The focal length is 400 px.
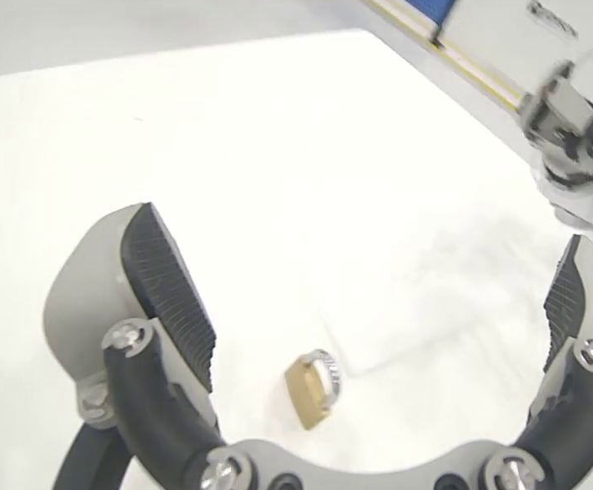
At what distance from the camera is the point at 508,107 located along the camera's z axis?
8.640 ft

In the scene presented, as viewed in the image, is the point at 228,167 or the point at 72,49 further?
the point at 72,49

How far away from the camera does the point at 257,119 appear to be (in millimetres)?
480

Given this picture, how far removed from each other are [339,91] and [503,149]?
0.344 metres

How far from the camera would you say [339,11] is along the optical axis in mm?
2475

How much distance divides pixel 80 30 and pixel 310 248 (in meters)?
1.617

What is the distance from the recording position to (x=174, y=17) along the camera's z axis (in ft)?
5.905

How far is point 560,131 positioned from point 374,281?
21.6cm

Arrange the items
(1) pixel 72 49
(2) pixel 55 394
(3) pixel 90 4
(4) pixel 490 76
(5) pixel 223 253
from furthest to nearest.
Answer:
(4) pixel 490 76 → (3) pixel 90 4 → (1) pixel 72 49 → (5) pixel 223 253 → (2) pixel 55 394

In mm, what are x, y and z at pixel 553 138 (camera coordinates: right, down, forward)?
(216, -89, 299)

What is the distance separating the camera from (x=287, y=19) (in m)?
2.155

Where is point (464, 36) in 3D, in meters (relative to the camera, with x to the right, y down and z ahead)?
(1.193, -1.516, 2.627)

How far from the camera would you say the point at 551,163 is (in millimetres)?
338

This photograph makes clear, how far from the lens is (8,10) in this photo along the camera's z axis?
1493mm

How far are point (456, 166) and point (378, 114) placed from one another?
147 mm

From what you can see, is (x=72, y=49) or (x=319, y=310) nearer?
(x=319, y=310)

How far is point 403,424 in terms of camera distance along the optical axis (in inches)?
12.57

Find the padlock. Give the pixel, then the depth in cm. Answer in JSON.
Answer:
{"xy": [309, 391], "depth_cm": 28.1}
